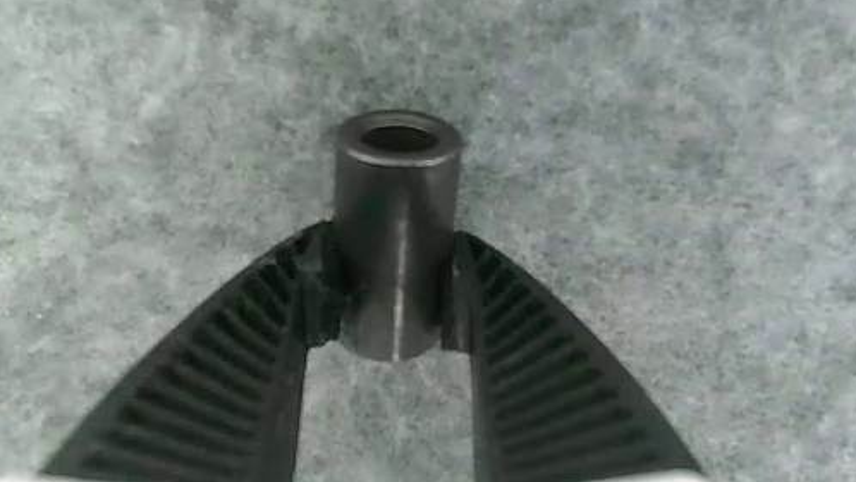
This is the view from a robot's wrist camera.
Could you tell me the width of the dark sleeve? Tell me briefly.

Approximately 0.018 m.

Camera distance of the dark sleeve? Tell me briefly.

Approximately 0.114 m.

What is the length of the dark sleeve at its widest or tallest, whichever is longer? Tell me briefly.

It's 0.041 m long.

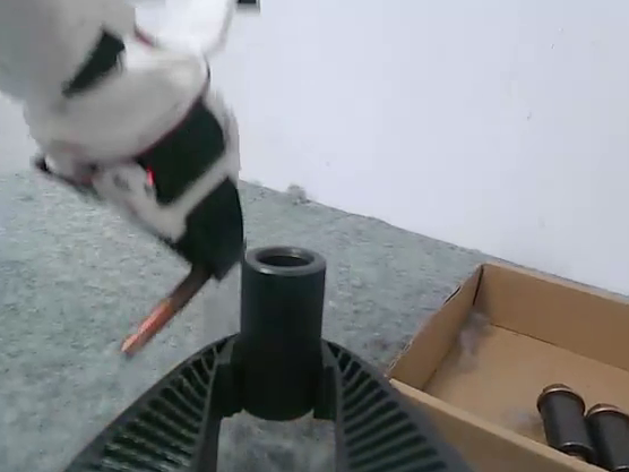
Could you tell me the width of the black sleeve? Tell me briefly.

Approximately 0.018 m.

Camera distance of the black sleeve? Tell me briefly.

Approximately 0.108 m.

What is the length of the black sleeve at its widest or tallest, whichever is longer? Tell me briefly.

It's 0.039 m long.

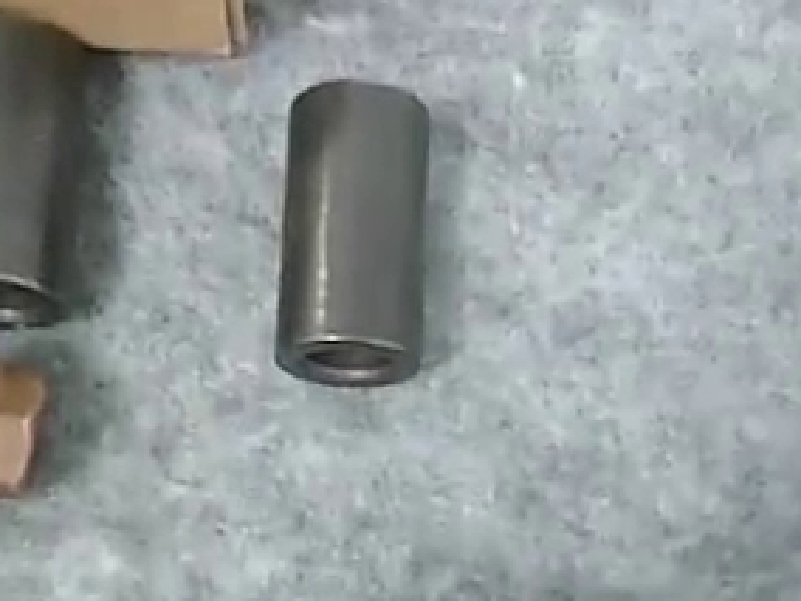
Could you tell me the width of the lone sleeve? Tell me briefly.

Approximately 0.018 m.

Camera distance of the lone sleeve? Tell me briefly.

Approximately 0.156 m.

What is the length of the lone sleeve at its widest or tallest, whichever is longer? Tell me briefly.

It's 0.038 m long.

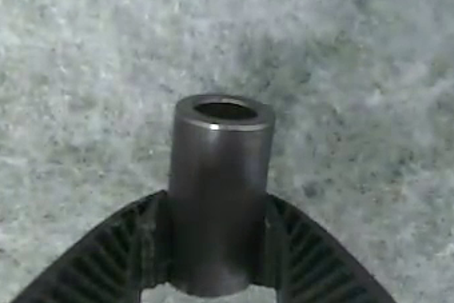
Camera distance of the dark sleeve? Tell me briefly.

Approximately 0.111 m.

